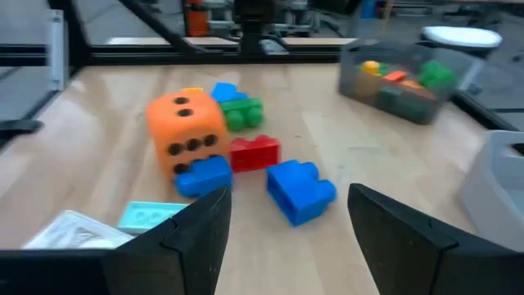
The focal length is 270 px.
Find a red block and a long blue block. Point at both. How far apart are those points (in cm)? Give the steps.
Red block: at (255, 155), depth ≈ 32.9 cm
Long blue block: at (144, 215), depth ≈ 26.6 cm
Offset across the image ≈ 12.6 cm
Depth offset = 32.9 − 26.6 = 6.3 cm
Straight-line distance = √(offset across the image² + depth offset²) = √(12.6² + 6.3²) = 14.1 cm
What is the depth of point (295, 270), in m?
0.24
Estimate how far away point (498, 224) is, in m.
0.25
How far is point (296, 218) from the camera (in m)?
0.27
